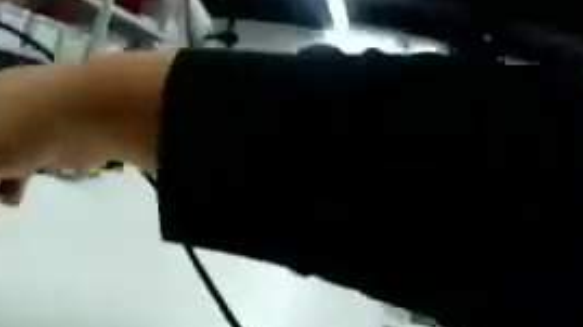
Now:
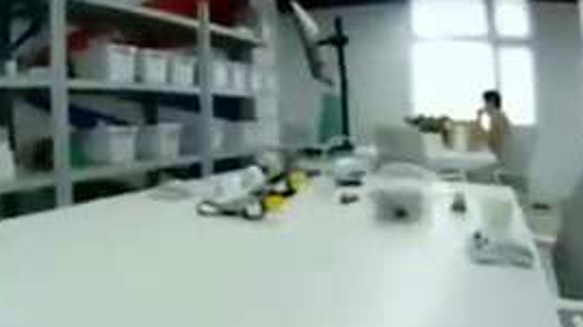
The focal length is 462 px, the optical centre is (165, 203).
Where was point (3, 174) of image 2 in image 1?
out of view
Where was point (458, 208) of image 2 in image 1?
hidden
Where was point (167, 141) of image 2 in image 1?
hidden
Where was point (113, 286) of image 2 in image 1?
out of view
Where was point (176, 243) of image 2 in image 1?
out of view
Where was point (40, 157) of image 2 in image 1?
out of view
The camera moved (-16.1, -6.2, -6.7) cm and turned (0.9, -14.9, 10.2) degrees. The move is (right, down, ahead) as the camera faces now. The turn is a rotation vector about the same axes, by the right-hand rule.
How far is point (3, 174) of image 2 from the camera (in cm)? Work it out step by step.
In image 1: out of view, so can't triangulate
Estimated depth ~ 259.1 cm
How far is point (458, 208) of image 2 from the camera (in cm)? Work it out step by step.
In image 1: hidden, so can't triangulate
Estimated depth ~ 103.2 cm
